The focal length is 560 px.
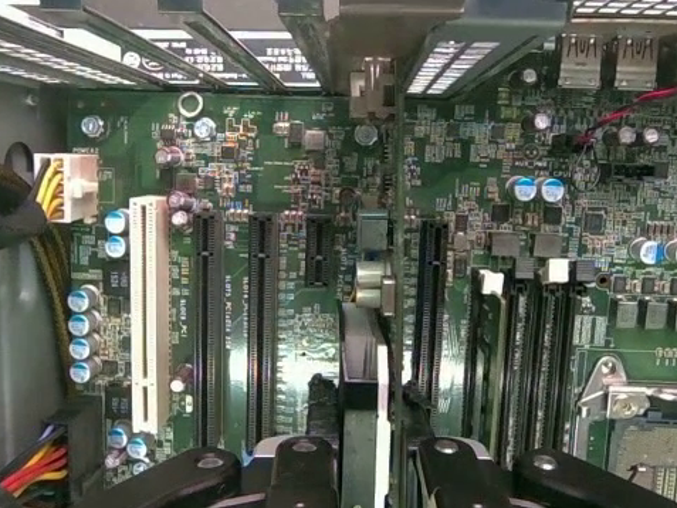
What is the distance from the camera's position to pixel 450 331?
0.207 metres

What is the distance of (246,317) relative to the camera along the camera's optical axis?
0.211 meters

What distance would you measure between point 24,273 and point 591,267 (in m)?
0.196

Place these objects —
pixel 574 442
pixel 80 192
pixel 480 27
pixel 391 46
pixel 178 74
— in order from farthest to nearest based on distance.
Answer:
pixel 574 442 → pixel 80 192 → pixel 178 74 → pixel 391 46 → pixel 480 27

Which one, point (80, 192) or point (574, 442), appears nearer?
point (80, 192)

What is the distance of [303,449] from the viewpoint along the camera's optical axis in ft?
0.349

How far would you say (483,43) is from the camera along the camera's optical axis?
102 mm

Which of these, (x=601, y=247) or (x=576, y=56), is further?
(x=601, y=247)

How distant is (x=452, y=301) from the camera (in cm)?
20.6

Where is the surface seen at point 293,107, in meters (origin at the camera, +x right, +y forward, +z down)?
(-0.016, 0.199, -0.053)

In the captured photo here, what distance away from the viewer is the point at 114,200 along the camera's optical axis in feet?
0.676

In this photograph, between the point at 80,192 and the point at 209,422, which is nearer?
the point at 80,192

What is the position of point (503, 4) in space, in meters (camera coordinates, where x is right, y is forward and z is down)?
(0.026, 0.088, -0.040)

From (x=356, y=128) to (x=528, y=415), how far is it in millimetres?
124

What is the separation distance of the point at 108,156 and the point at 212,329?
0.245ft

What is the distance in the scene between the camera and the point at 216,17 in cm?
9.9

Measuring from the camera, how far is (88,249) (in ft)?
0.687

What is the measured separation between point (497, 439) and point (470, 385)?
0.92 inches

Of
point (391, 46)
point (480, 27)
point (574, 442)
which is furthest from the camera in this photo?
point (574, 442)

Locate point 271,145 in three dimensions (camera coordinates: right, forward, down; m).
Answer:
(-0.024, 0.201, -0.039)

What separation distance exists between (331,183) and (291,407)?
0.086 metres

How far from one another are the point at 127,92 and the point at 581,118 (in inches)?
6.40

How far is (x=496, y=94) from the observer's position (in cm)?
19.4
